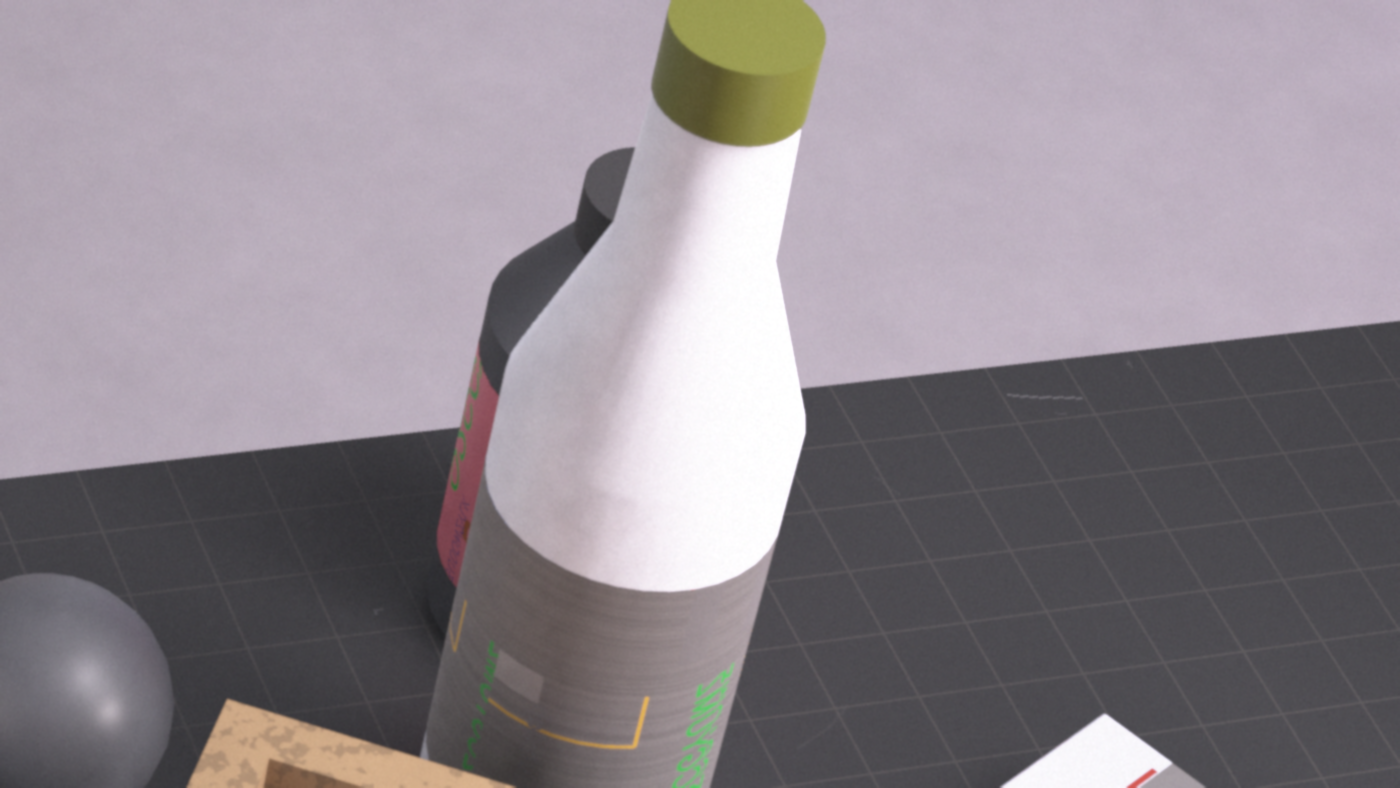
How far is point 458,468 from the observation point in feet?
3.88

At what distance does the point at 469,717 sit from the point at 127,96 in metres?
1.50

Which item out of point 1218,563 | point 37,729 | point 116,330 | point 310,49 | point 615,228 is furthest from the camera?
point 310,49

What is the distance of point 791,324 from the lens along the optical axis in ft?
8.29

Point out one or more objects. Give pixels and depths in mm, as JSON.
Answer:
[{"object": "bottle", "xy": [643, 443], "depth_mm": 1031}]

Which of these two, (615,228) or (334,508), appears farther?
(334,508)

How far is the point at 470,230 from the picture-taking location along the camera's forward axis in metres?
2.54

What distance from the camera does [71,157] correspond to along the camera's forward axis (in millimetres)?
2520

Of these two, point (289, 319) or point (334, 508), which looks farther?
point (289, 319)

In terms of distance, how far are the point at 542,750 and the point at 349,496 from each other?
16.4 cm

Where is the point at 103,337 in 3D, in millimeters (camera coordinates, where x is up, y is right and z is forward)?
(25, -268, 2427)

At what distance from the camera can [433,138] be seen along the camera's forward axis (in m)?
2.58

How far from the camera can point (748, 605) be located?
1072 mm

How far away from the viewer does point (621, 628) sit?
105.7 cm

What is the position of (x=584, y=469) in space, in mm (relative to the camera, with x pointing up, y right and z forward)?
(-14, -22, 1036)

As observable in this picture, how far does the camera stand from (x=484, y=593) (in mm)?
1072

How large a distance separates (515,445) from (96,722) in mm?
115

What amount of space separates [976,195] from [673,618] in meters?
1.59
